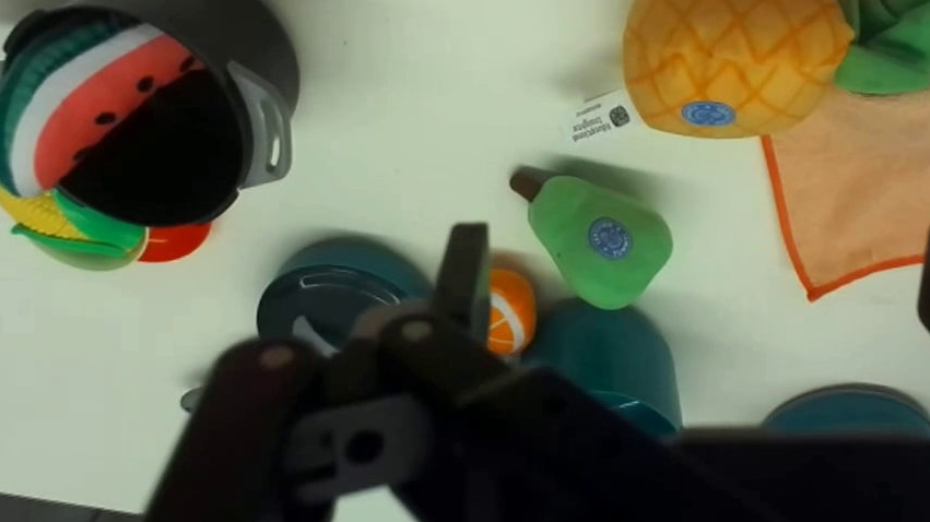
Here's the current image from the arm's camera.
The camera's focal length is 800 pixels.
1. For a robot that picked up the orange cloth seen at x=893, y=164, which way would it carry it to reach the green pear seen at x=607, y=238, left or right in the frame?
left
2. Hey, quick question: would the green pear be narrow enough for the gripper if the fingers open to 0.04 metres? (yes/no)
no
